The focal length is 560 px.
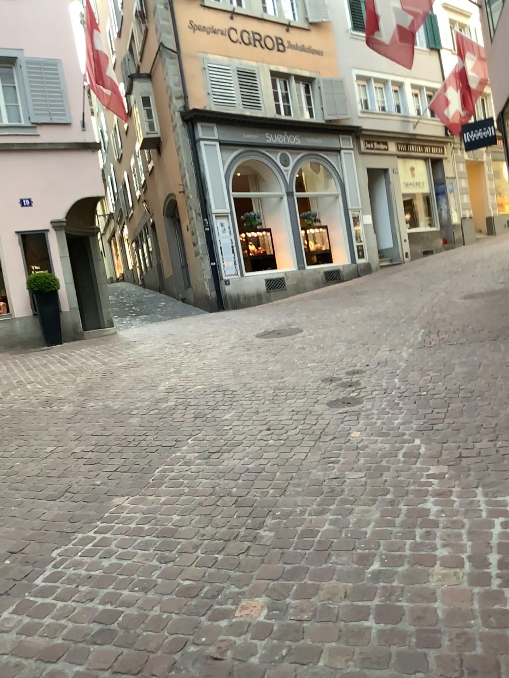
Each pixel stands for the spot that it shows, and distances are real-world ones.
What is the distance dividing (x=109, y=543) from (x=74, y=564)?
0.20 metres

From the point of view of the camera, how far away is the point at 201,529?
2775mm

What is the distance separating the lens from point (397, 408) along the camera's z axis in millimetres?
4113

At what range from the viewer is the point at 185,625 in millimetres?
2080

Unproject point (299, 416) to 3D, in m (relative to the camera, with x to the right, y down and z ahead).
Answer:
(0.36, 0.65, 4.34)

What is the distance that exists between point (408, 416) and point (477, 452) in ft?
2.75

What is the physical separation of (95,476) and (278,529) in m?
1.53

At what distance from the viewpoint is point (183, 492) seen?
3242 mm

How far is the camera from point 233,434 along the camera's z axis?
415 centimetres

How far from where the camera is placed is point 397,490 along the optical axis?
111 inches

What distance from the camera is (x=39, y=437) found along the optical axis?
4688 millimetres

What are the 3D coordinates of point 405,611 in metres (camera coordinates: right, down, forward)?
(0.51, 0.95, 1.90)

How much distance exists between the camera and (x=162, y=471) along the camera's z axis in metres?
3.61

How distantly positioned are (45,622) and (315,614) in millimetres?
1083

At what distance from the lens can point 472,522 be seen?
238 cm

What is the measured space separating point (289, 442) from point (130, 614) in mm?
1803

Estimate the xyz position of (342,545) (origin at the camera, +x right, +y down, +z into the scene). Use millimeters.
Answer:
(378, 912, 2400)
